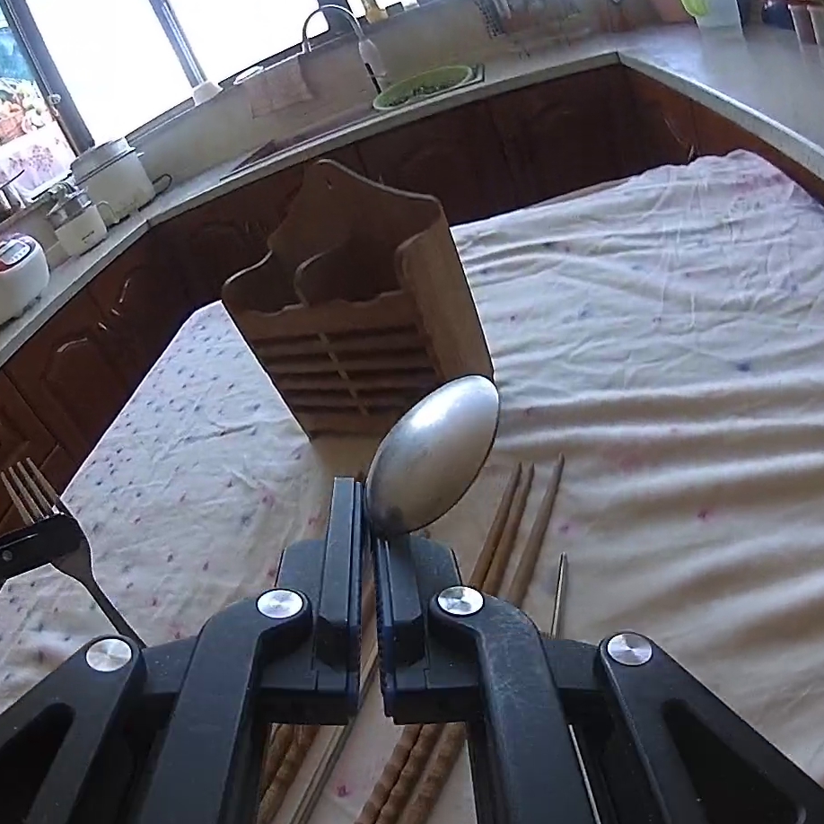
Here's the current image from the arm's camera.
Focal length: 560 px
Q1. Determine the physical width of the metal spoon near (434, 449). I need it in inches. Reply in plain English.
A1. Edge to edge, the metal spoon near (434, 449) spans 0.8 in.

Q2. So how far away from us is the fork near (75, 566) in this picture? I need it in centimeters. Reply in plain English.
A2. In this image, the depth of the fork near (75, 566) is roughly 21.5 cm.

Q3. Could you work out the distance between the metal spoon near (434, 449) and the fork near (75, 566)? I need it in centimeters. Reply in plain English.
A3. The distance of the metal spoon near (434, 449) from the fork near (75, 566) is about 19.8 cm.

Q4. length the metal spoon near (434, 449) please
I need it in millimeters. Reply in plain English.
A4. Tip to tip, the metal spoon near (434, 449) measures about 37 mm.

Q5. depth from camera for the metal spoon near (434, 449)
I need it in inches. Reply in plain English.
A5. The camera sees the metal spoon near (434, 449) at a depth of 4.1 in.

